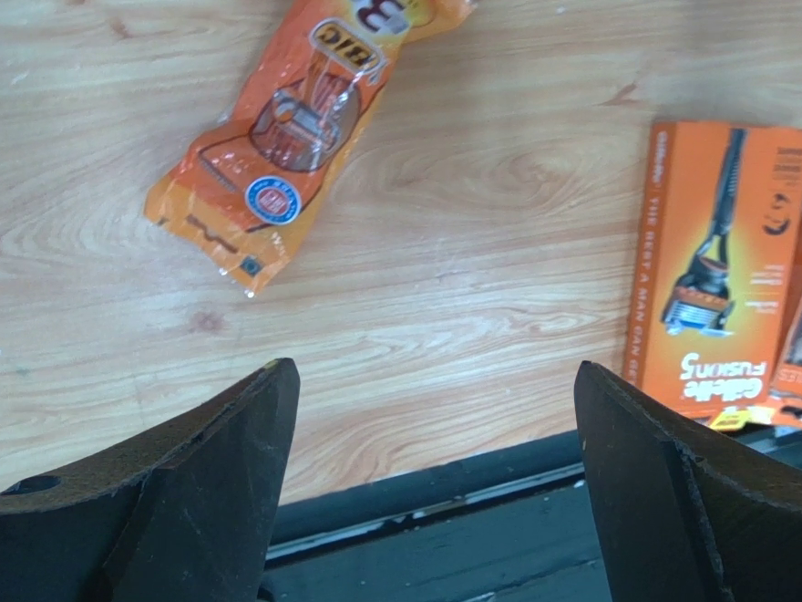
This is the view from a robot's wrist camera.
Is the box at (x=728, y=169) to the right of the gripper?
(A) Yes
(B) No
(A)
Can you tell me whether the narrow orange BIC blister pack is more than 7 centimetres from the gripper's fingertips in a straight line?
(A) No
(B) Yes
(B)
